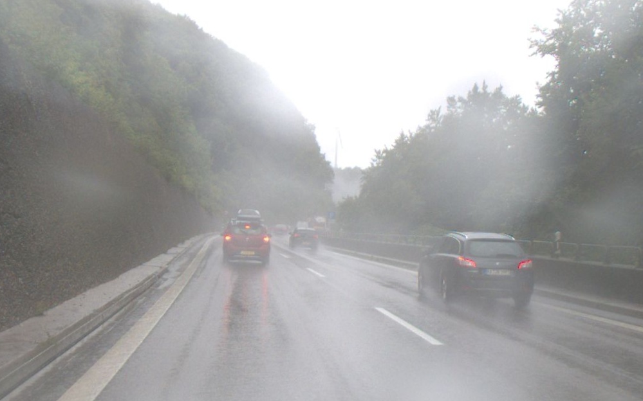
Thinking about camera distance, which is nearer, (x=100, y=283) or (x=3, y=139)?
(x=3, y=139)

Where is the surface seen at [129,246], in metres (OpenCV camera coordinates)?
(-5.29, 1.20, 28.39)

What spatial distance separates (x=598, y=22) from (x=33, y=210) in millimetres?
57339

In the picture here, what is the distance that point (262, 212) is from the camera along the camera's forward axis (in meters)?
37.2

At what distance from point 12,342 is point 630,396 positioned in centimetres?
664

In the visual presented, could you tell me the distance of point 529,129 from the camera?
78.6 meters

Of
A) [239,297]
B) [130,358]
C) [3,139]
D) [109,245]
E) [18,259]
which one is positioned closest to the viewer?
[130,358]

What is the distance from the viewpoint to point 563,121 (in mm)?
70610

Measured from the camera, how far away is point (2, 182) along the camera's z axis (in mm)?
14393

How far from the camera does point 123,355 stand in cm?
1172

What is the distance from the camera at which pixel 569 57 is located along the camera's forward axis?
64847 mm

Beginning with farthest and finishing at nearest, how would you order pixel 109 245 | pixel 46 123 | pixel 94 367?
pixel 109 245 → pixel 46 123 → pixel 94 367

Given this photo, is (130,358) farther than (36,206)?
No

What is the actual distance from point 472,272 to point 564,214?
29266 millimetres

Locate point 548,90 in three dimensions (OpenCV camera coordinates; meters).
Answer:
(16.07, -7.40, 74.26)

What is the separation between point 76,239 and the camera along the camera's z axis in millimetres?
19379

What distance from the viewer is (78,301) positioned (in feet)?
54.3

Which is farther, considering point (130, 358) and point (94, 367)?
point (130, 358)

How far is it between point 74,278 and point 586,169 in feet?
155

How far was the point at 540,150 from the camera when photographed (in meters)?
67.9

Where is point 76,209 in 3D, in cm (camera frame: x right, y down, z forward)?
(-482, 18, 2027)

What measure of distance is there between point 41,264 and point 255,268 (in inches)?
837

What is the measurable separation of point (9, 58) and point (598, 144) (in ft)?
154
